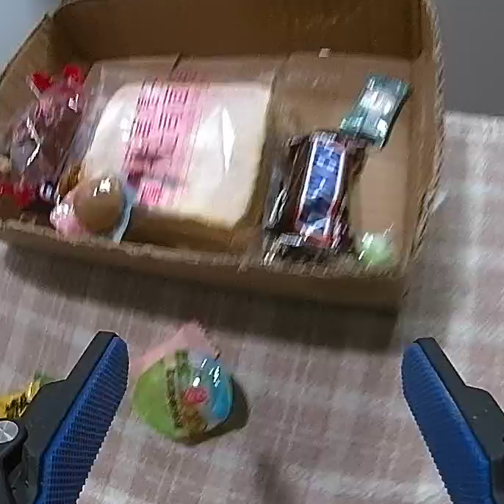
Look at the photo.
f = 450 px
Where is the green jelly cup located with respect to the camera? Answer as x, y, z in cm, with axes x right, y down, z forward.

-3.3, 7.7, 19.0

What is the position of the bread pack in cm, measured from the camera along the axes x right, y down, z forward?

-4.0, -3.7, 21.8

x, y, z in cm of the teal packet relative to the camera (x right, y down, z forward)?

6.5, -6.4, 24.1

